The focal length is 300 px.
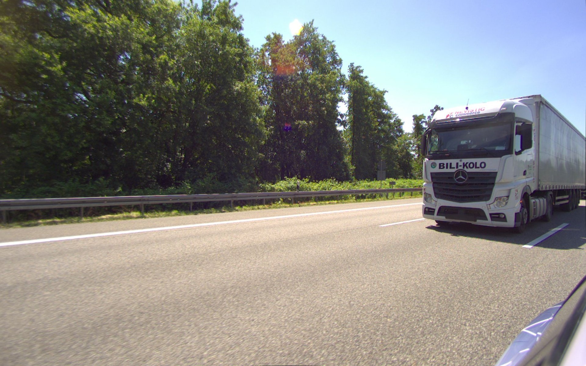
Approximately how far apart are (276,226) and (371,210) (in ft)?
20.8

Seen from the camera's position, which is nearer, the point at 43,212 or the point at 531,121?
the point at 531,121

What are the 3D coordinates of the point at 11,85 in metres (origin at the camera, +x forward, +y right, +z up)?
(12.06, -11.05, 3.59)

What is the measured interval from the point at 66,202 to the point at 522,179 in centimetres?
1408

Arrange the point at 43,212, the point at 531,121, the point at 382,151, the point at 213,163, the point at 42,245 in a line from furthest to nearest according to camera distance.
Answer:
the point at 382,151, the point at 213,163, the point at 43,212, the point at 531,121, the point at 42,245

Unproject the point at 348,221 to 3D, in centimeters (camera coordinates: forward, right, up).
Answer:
(1043, 206, -139)

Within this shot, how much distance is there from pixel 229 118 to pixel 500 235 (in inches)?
595

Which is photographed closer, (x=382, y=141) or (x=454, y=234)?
(x=454, y=234)

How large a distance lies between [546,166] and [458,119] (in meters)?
3.55

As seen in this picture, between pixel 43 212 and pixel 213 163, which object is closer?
pixel 43 212

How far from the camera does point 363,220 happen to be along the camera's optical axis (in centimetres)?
1041

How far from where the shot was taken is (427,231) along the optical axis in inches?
331

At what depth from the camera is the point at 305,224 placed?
9635 mm

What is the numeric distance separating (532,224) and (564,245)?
3.49 meters

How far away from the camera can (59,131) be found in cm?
1291

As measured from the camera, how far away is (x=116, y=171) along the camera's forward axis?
1573 cm

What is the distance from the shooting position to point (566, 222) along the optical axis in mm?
10373

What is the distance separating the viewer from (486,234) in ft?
26.4

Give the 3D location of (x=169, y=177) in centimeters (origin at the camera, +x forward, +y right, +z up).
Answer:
(2318, -917, 18)

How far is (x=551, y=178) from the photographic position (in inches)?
411

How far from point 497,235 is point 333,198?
14.3 m

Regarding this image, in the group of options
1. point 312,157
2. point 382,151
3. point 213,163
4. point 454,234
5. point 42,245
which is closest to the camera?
point 42,245

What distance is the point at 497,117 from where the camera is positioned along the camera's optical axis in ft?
27.5
